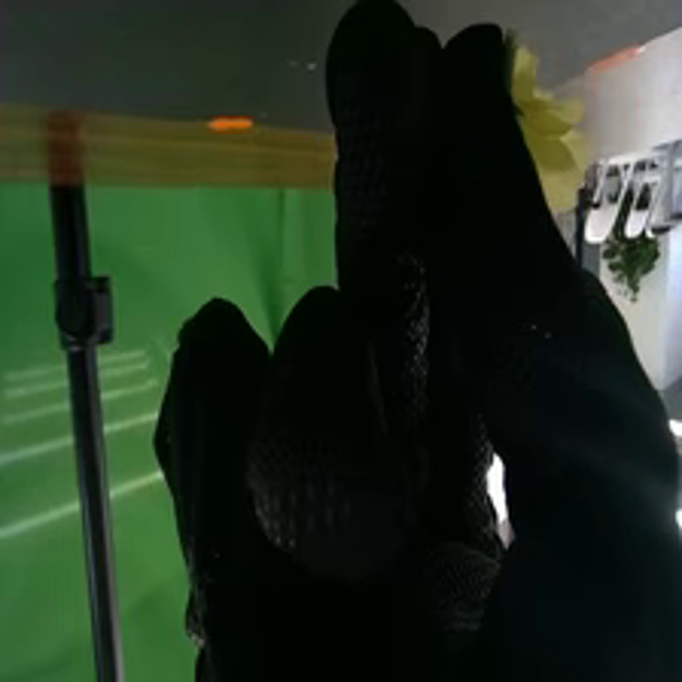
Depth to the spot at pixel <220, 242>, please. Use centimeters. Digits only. 114.6
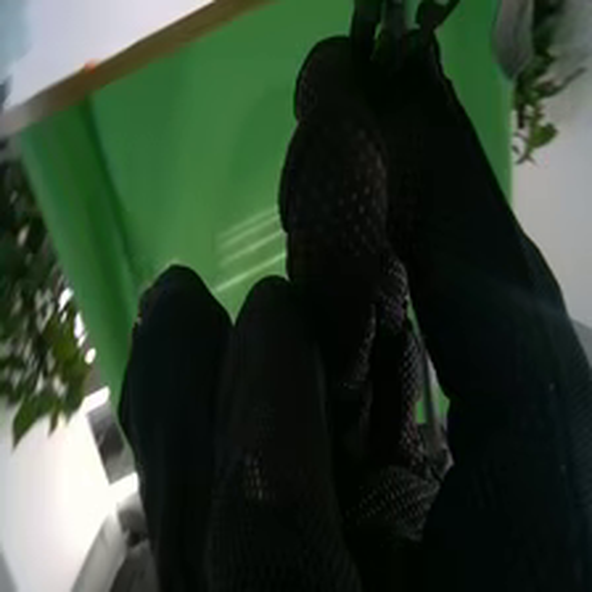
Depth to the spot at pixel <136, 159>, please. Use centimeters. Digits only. 121.2
